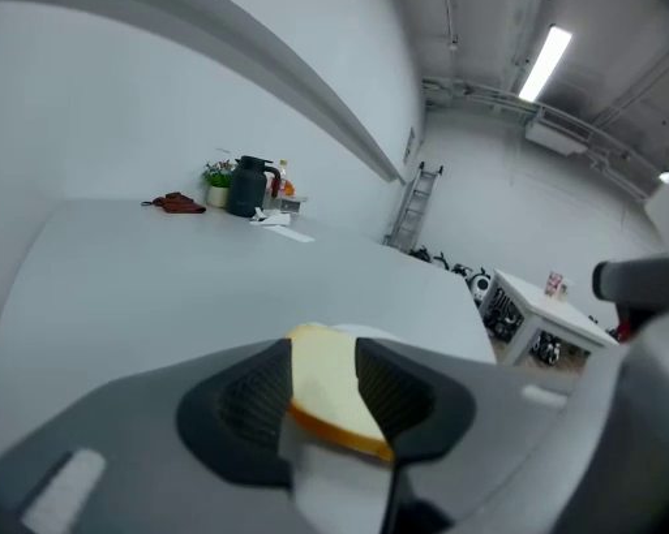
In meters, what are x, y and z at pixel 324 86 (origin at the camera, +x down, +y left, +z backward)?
(-0.944, 0.039, -0.781)

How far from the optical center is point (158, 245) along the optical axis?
10.80 inches

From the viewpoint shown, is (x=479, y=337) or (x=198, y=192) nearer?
(x=479, y=337)

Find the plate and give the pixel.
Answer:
[385,335]

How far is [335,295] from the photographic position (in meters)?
0.33

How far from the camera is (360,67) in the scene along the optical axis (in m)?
0.89

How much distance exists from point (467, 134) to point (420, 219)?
1.75m

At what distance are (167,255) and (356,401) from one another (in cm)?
33.6

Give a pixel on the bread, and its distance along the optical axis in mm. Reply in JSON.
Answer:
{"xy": [330, 403], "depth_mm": 146}

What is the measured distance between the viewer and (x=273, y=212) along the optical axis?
0.66 metres

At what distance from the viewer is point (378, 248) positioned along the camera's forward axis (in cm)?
76.8

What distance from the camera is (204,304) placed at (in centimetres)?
20.6

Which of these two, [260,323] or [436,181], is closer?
[260,323]

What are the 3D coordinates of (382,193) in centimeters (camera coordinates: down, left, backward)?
(-102.4, -69.1, -261.2)

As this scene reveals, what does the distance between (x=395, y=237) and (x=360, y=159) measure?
192.9cm

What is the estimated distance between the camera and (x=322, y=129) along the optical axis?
109.8cm

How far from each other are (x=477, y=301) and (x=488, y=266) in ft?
2.70

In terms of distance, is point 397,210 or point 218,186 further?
point 397,210

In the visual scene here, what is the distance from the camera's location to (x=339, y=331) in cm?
23.3
